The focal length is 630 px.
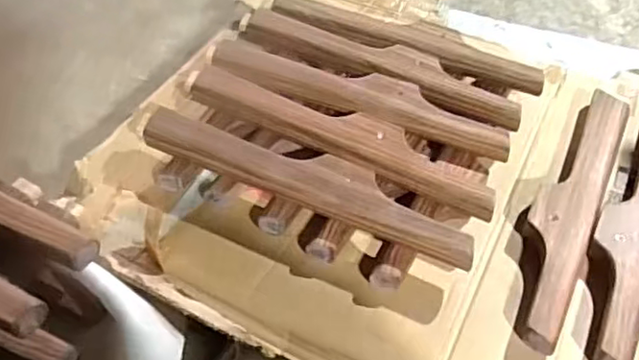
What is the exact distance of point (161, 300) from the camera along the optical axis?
859 mm

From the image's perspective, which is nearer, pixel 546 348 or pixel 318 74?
pixel 546 348

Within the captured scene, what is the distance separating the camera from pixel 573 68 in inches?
52.46

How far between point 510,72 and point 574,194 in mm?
288

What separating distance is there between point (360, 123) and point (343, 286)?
289 mm

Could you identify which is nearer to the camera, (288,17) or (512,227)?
(512,227)

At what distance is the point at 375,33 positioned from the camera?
1222 mm

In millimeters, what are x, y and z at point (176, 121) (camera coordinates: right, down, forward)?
(-238, -97, 1036)

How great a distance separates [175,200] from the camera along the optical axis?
1.04 m

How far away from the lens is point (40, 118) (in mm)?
1420

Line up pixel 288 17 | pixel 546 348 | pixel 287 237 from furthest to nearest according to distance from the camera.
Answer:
pixel 288 17 → pixel 287 237 → pixel 546 348

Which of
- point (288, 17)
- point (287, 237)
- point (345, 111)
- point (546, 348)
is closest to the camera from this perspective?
point (546, 348)

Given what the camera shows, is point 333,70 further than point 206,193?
Yes

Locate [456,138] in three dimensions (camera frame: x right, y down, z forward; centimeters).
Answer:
(22.5, -6.8, 102.8)

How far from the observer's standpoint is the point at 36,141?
1.36 meters

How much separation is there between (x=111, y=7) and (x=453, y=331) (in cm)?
138.9

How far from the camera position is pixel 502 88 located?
46.87 inches

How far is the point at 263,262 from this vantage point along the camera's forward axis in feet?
3.08

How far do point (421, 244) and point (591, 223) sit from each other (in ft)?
0.92

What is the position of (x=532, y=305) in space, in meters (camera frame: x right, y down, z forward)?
(0.291, 0.172, 0.864)

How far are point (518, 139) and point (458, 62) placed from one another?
0.19 metres

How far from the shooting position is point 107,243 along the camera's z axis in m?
0.94

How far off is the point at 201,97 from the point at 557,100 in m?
0.70
